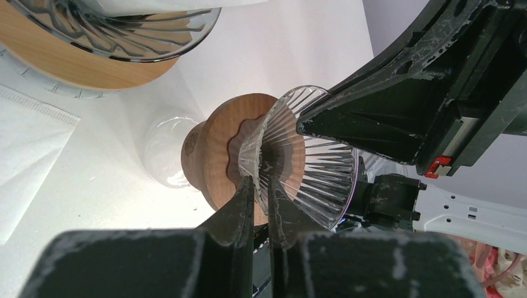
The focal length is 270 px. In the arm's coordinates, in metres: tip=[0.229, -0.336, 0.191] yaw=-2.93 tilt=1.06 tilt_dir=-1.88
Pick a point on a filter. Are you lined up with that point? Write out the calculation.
Filter: pixel (313, 164)
Going straight down, the gripper lands at: (218, 174)
Error right in the image: about 0.083 m
Error up in the image: about 0.004 m
Image right, in the arm's axes = (cos(yaw), sin(yaw)) = (cos(-2.93), sin(-2.93)) = (-0.978, -0.210)
Image up, in the arm's axes = (-sin(yaw), cos(yaw)) = (0.210, -0.978)
Move = error right * image right + error up * image up = 0.083 * (-0.978, -0.210) + 0.004 * (0.210, -0.978) = (-0.080, -0.021) m
Target = tip + move = (0.229, -0.336) + (-0.080, -0.021) = (0.149, -0.357) m
Length of the move = sqrt((-0.080)^2 + (-0.021)^2) = 0.083 m
Lined up (within 0.02 m)? 0.083 >= 0.02, so no
